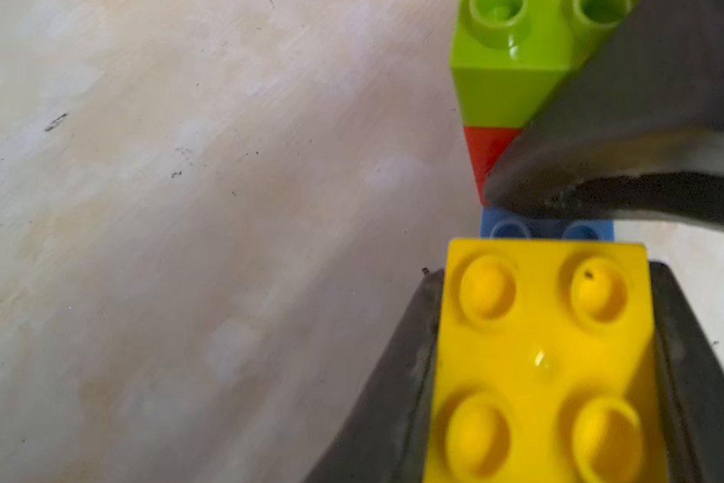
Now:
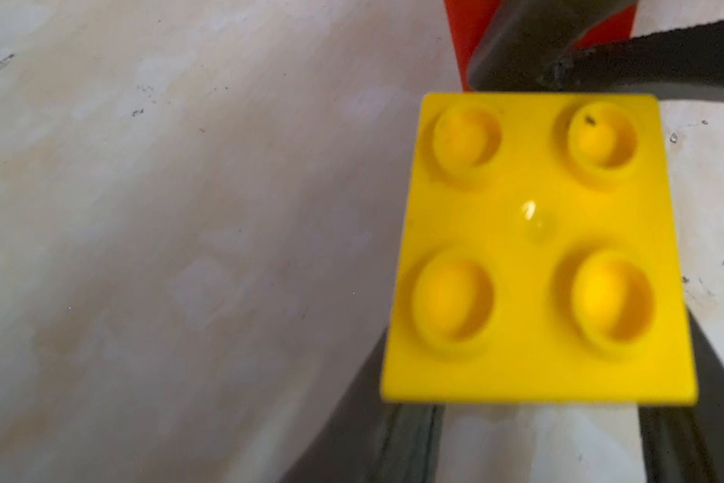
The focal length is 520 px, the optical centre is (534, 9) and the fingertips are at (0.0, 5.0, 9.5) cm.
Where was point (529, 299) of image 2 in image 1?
[537, 438]
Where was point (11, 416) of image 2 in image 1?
[59, 464]
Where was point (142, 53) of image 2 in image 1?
[182, 115]
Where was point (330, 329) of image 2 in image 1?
[345, 392]
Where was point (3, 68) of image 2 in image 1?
[57, 127]
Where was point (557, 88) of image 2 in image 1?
[562, 214]
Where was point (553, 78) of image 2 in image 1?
[558, 200]
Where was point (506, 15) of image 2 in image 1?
[517, 156]
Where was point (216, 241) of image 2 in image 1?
[245, 303]
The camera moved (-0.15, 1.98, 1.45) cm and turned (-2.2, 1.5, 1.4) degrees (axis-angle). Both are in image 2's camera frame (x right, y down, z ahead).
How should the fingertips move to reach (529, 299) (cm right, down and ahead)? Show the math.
Same point in image 1: (537, 438)
Lens distortion: small, but non-square pixels can throw off triangulation
Depth by eye ≈ 6.0 cm
Right of the camera ≈ -0.1 cm
Down from the camera ≈ 3.1 cm
From the fingertips = (right, down, depth) - fingertips = (-0.1, 3.1, 6.0) - (0.0, 5.0, 9.5) = (-0.1, -1.9, -3.5) cm
If I closed now, would that point be between the fingertips? no
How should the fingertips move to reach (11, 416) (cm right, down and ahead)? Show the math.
Same point in image 1: (59, 464)
Lens distortion: small
With the camera's turn undone = (59, 464) rotated by (2.2, -1.5, -1.4) degrees = (61, 451)
Disparity in x = 61 - 11 = 50 px
Pixels from centre = 61 - 534 = -473 px
Depth = (focal length * move right - pixels from centre * move ahead) / disparity = (520 * (-0.15) - (-473) * 1.45) / 50 = (-78 - (-685.85)) / 50 = 607.85 / 50 = 12.2 cm
Right of the camera ≈ -12.3 cm
Down from the camera ≈ 9.0 cm
From the fingertips = (right, down, depth) - fingertips = (-12.3, 9.0, 12.2) - (0.0, 5.0, 9.5) = (-12.3, 4.0, 2.7) cm
If I closed now, would that point be between the fingertips? no
